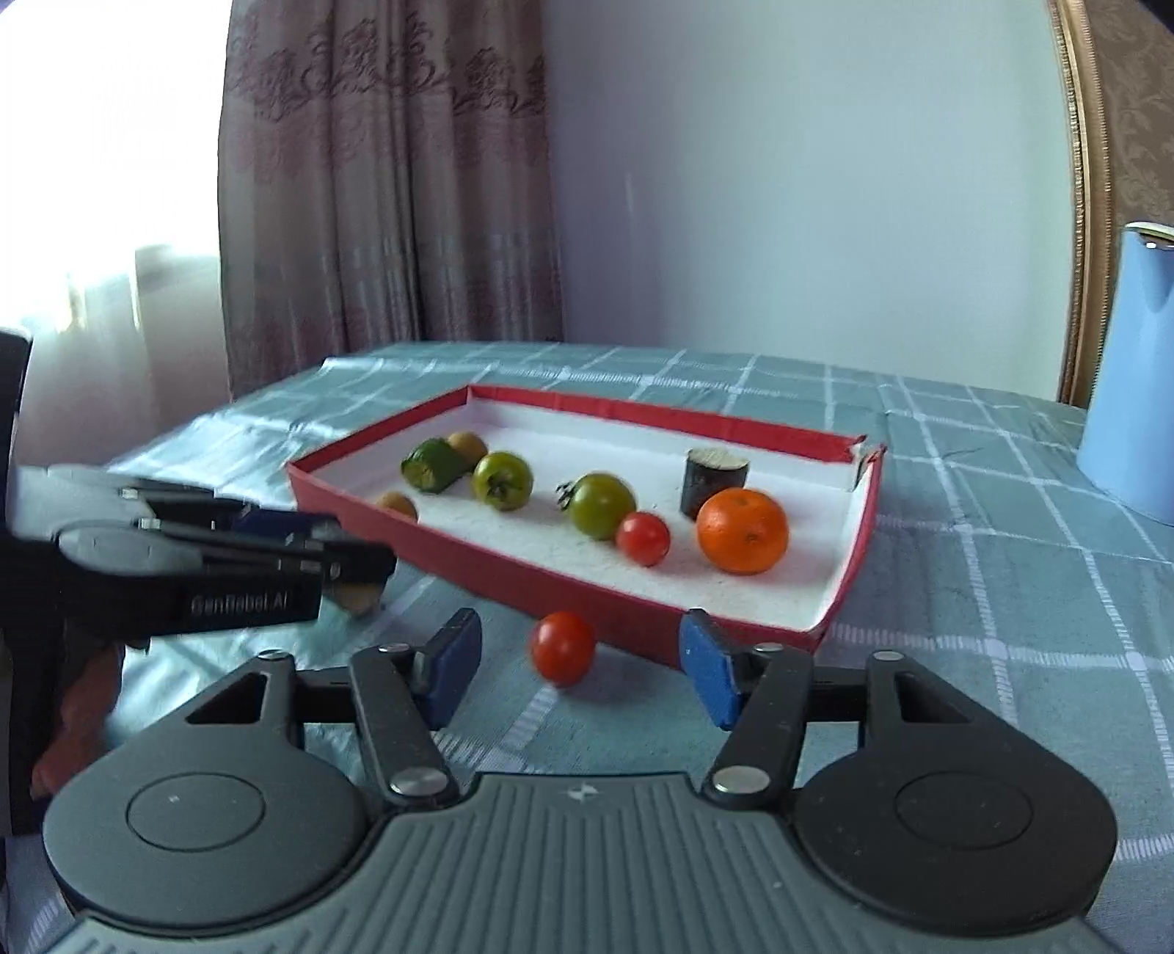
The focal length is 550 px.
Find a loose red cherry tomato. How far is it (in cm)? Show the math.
Pixel: (564, 646)
Edge pixels: (540, 675), (584, 620)
Size in the image = √((584 - 540)² + (675 - 620)²) = 70 px
True size ≈ 2.6 cm
Depth = focal length × true size / size in the image = 550 × 2.6 / 70 = 20.4 cm
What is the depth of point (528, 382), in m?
0.57
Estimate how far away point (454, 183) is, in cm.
104.7
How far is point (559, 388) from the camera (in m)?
0.54
